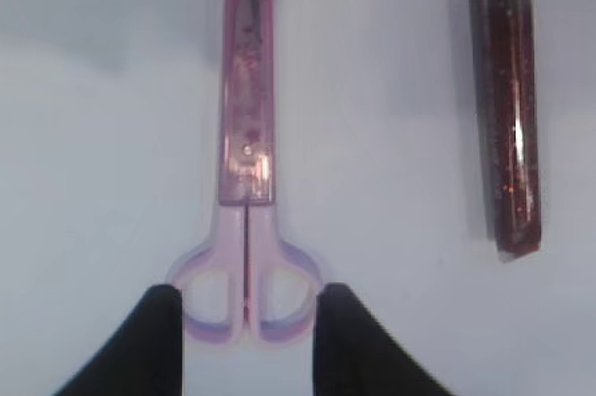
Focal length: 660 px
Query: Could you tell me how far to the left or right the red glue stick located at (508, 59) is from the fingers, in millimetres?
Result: 75 to the right
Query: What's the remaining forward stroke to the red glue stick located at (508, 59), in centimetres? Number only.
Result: 8.8
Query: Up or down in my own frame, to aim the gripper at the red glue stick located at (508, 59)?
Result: up
